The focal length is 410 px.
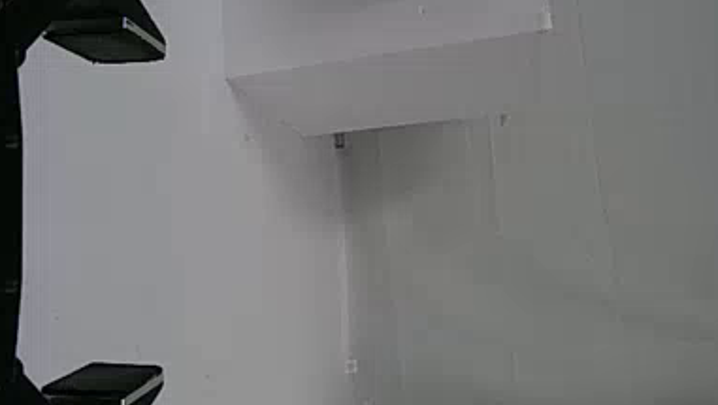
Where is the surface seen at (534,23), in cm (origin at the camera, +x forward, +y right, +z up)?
(45.0, 19.4, 19.8)

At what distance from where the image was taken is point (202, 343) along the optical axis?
16.62 inches

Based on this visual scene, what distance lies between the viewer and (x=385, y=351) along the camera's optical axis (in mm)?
973

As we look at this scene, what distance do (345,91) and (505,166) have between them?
53.8 cm

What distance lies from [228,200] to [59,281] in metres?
0.243

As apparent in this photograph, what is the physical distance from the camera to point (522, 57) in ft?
1.673

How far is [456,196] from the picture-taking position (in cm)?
98.4

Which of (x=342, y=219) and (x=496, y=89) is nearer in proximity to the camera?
(x=496, y=89)

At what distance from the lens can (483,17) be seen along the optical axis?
463mm

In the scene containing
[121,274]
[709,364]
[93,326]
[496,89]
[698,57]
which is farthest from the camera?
[698,57]

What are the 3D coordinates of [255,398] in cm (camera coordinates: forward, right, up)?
(51.8, -13.4, -25.4)

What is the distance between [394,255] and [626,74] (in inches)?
27.12

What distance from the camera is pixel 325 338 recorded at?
0.822 m

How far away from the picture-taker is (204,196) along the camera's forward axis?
452 mm

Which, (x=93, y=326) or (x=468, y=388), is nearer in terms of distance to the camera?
(x=93, y=326)

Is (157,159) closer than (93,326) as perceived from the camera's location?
No

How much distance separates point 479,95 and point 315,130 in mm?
301

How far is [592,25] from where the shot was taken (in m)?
0.971

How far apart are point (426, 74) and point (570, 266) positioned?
62.6 cm

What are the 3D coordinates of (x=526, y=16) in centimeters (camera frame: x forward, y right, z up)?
(45.3, 18.7, 20.7)

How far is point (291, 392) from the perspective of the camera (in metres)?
0.631

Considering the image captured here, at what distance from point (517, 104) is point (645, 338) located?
61.9 cm

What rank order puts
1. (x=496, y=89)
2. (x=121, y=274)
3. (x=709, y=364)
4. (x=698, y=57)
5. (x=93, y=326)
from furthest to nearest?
(x=698, y=57) → (x=709, y=364) → (x=496, y=89) → (x=121, y=274) → (x=93, y=326)
